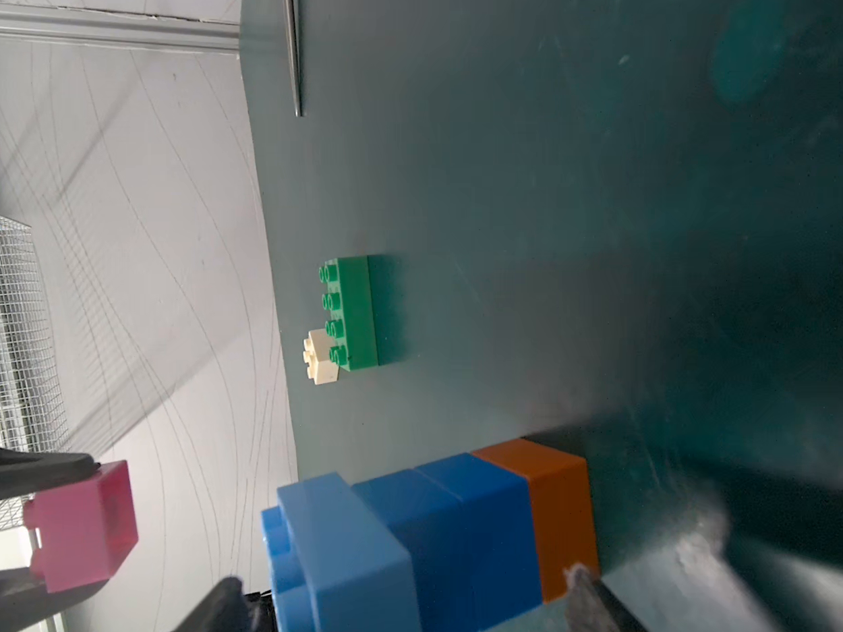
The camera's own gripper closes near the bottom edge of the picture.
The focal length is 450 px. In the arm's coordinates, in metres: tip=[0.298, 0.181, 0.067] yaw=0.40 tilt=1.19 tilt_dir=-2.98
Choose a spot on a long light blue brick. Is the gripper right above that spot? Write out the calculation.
Long light blue brick: at (361, 620)
Spot straight below the gripper: (460, 586)
Gap right in the image ≈ 0.009 m (measured parallel to the ground, though from here the point appears left of the landing spot)
Gap up in the image ≈ 0.009 m (measured parallel to the ground, though from here the point appears below the landing spot)
Image right, in the arm's axes = (cos(yaw), sin(yaw)) = (cos(0.40), sin(0.40)) = (0.921, 0.389)
Image up, in the arm's axes = (-sin(yaw), cos(yaw)) = (-0.389, 0.921)
Move = gap right × image right + gap up × image up = 0.009 × (0.921, 0.389) + 0.009 × (-0.389, 0.921) = (0.005, 0.012) m
Target = tip + move = (0.298, 0.181) + (0.005, 0.012) = (0.303, 0.193) m
Length of the move = √(0.005² + 0.012²) = 0.013 m
Lined up (within 0.02 m)? 0.013 < 0.02, so yes
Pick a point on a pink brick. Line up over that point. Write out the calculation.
Pink brick: at (79, 529)
Spot straight below the gripper: (460, 586)
Gap right in the image ≈ -0.107 m
Gap up in the image ≈ -0.031 m (measured parallel to the ground, though from here the point appears above the landing spot)
Image right, in the arm's axes = (cos(yaw), sin(yaw)) = (cos(0.40), sin(0.40)) = (0.921, 0.389)
Image up, in the arm's axes = (-sin(yaw), cos(yaw)) = (-0.389, 0.921)
Move = gap right × image right + gap up × image up = -0.107 × (0.921, 0.389) + (-0.031) × (-0.389, 0.921) = (-0.086, -0.070) m
Target = tip + move = (0.298, 0.181) + (-0.086, -0.070) = (0.212, 0.111) m
Length of the move = √((-0.086)² + (-0.070)²) = 0.111 m
Already lined up (within 0.02 m)? 0.111 ≥ 0.02, so no
